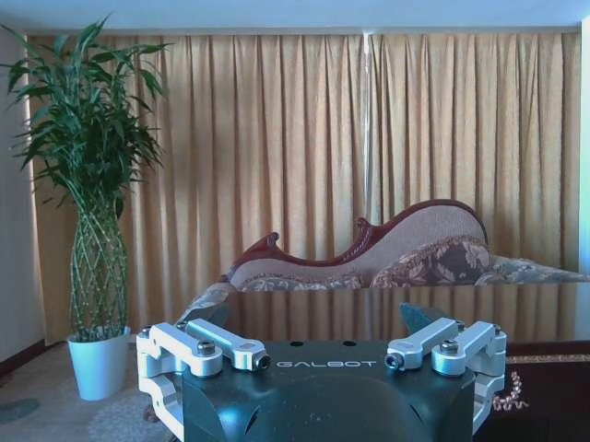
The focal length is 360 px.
Q: How far from the camera would you say the spot at (399, 143) is?
A: 2.84m
Q: How far from the camera would you say the spot at (520, 237) is?
A: 2.88m
Q: How far from the camera would you say the spot at (299, 187) is?
A: 2.79m
Q: How far from the camera would you say the spot at (384, 102) is?
A: 2.81m
Q: How far from the camera would you say the spot at (373, 326) is?
A: 0.79m
Q: How far from the camera would you say the spot at (442, 49) is?
A: 2.82m
Q: I'm wondering how far the spot at (373, 326) is from the spot at (399, 143).
A: 2.32m
Q: what is distance of the spot at (292, 270) to the camera
A: 2.21m
